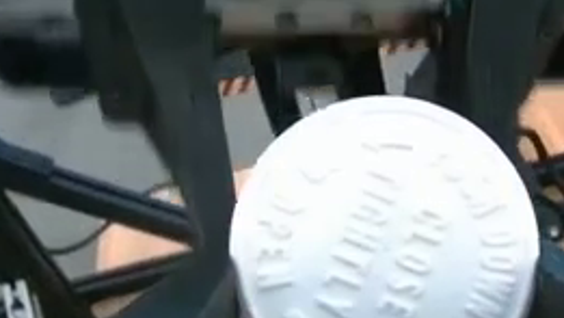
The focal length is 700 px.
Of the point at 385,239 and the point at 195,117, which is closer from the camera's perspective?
the point at 385,239

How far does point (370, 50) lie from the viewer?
0.205 m

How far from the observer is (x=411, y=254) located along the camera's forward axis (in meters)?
0.098

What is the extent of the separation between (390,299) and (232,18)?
0.113 m

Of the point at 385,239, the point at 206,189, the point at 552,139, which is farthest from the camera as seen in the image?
the point at 552,139

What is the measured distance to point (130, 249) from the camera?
2.313 feet

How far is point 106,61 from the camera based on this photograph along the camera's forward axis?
0.592 ft

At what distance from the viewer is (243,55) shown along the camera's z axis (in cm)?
20.7

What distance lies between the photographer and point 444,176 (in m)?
0.100

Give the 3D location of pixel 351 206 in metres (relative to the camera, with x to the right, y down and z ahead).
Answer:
(0.010, 0.007, 0.100)

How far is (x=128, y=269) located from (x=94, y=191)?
0.560 feet

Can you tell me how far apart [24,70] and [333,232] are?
13.3cm

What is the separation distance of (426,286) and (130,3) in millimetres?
102

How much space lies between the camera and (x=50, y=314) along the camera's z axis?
59.0cm

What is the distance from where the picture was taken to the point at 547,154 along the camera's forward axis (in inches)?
25.64

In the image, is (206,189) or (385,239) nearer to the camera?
(385,239)

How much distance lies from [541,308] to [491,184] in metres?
0.018

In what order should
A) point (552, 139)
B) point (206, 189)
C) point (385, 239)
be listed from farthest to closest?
1. point (552, 139)
2. point (206, 189)
3. point (385, 239)

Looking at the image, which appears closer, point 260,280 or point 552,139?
point 260,280

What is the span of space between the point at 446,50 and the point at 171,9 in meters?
0.069

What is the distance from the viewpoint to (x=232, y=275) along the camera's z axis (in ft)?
0.311

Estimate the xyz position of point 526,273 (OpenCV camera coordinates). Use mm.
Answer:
(34, 16, 96)

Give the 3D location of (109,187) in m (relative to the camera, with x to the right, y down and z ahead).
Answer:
(-0.127, 0.020, 0.529)
